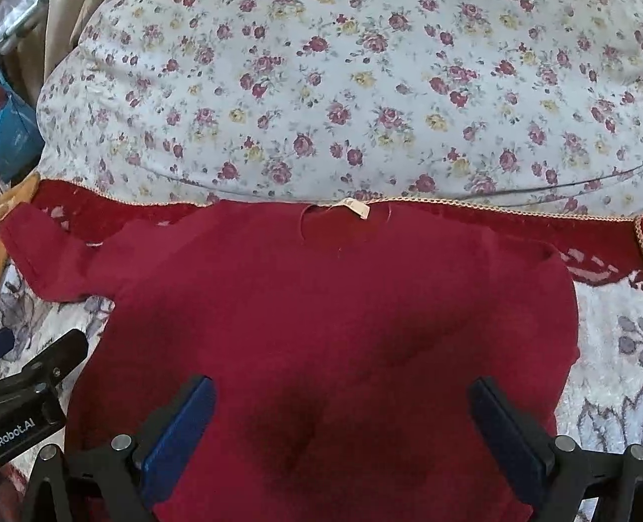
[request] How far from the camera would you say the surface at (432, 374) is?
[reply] about 16.9 cm
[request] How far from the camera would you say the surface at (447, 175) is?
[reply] about 35.2 cm
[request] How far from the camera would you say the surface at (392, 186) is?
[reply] about 37.9 cm
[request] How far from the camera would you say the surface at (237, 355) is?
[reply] about 20.7 cm
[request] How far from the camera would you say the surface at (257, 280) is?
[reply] about 26.8 cm
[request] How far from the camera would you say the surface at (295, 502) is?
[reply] about 12.6 cm
